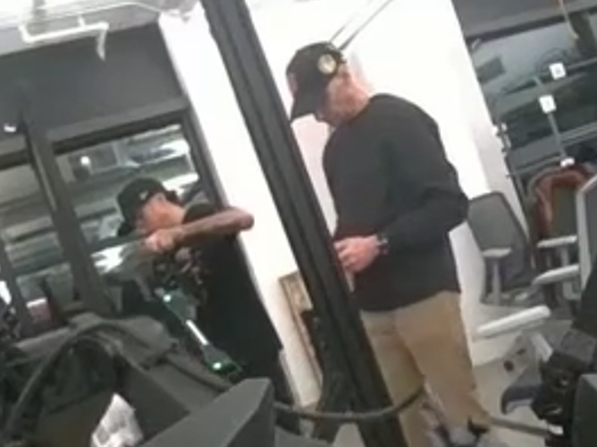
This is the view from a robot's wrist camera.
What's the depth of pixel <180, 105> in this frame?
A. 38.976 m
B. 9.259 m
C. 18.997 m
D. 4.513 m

D. 4.513 m

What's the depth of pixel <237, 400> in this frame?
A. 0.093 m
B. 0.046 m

A. 0.093 m

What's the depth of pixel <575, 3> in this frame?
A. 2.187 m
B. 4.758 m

B. 4.758 m

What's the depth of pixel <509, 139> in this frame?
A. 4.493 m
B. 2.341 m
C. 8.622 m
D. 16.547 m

A. 4.493 m

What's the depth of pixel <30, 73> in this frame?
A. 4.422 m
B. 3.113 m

A. 4.422 m

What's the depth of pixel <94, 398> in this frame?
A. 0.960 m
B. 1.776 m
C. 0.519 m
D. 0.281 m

C. 0.519 m

